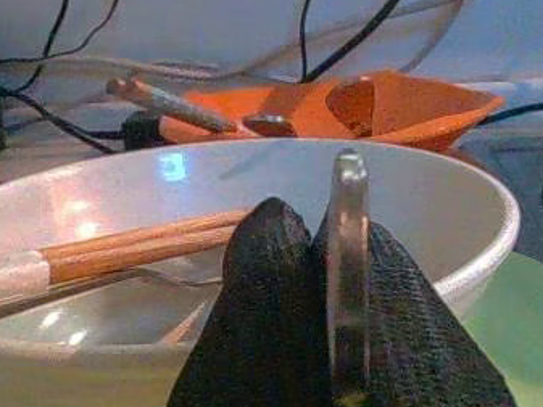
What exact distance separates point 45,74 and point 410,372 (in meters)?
0.588

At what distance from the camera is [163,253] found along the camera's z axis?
17.0cm

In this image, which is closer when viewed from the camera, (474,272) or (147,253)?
(474,272)

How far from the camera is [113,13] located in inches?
22.11

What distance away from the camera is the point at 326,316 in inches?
2.76

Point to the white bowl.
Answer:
(192, 285)

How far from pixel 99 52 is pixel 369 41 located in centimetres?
23.8

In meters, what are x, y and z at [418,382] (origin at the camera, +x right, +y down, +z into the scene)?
(0.014, 0.017, 0.062)

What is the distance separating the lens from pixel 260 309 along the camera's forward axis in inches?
2.75

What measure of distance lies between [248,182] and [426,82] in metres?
0.221

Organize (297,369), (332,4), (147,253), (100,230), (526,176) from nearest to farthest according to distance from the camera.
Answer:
(297,369)
(147,253)
(100,230)
(526,176)
(332,4)

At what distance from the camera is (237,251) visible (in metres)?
0.082

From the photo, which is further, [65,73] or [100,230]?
[65,73]

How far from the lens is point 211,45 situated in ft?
1.811

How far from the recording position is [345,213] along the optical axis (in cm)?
7.1

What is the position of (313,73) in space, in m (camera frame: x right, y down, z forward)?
(0.032, -0.099, 0.493)

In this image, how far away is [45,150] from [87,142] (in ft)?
0.131

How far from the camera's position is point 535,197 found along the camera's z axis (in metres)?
0.392
